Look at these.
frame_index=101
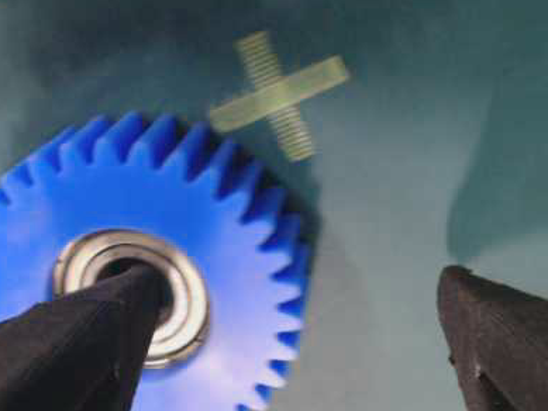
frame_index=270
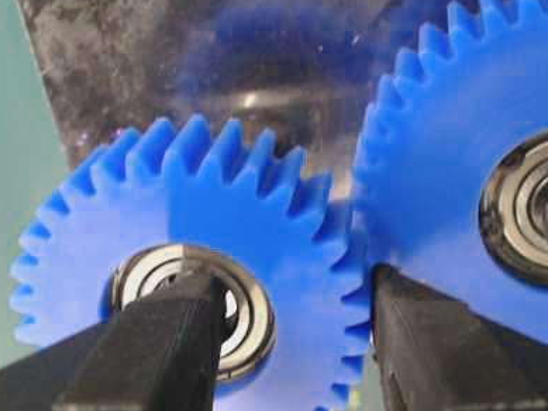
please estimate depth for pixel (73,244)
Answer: Approximately 164 mm.
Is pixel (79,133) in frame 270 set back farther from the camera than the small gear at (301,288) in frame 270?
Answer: Yes.
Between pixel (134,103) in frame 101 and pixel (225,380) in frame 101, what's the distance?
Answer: Approximately 56 mm.
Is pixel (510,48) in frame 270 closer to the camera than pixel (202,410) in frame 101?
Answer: Yes.
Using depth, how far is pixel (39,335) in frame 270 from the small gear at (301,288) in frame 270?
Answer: Approximately 50 mm.
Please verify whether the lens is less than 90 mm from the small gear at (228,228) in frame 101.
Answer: No.
